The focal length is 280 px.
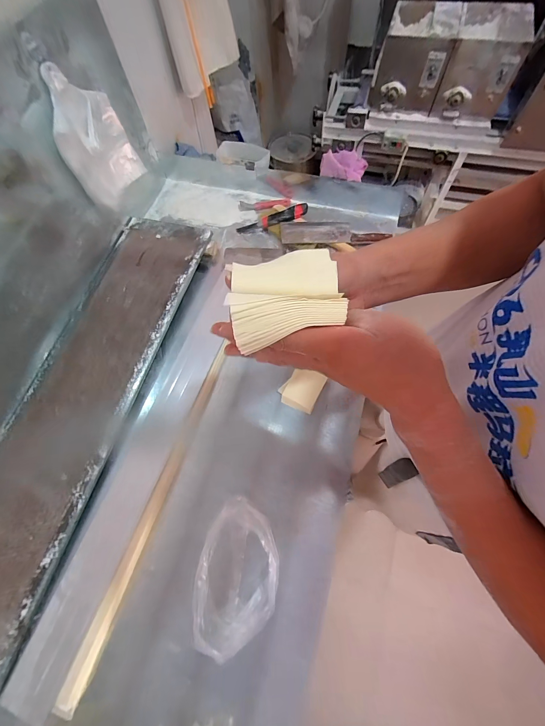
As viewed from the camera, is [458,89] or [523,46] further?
[458,89]

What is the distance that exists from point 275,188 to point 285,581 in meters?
1.102

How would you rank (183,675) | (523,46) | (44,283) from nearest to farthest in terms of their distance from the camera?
(183,675), (44,283), (523,46)

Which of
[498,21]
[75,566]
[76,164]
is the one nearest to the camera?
[75,566]

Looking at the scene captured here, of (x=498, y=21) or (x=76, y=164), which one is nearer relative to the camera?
(x=76, y=164)

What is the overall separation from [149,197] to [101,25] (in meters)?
0.410

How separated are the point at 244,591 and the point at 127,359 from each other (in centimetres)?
58.0

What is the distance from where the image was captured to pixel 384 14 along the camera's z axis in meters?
1.434

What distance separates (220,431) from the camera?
0.663 metres

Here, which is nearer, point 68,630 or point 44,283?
point 68,630

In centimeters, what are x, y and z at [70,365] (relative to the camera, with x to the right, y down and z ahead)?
(-51.1, 0.6, 71.1)

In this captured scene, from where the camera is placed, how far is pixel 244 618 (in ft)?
1.681

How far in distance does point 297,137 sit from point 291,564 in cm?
257.3

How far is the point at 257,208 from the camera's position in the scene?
955 mm

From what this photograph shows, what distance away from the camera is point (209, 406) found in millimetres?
683

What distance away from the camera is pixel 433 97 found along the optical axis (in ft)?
4.173

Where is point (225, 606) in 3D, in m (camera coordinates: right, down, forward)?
(-0.088, 0.455, 0.524)

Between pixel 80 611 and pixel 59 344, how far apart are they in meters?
0.599

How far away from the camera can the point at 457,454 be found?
217 mm

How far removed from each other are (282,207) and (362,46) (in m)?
1.457

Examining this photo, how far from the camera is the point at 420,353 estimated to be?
0.204m

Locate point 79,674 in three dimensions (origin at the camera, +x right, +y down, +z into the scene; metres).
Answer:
(-0.343, 0.553, 0.498)

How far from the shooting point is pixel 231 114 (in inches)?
68.21
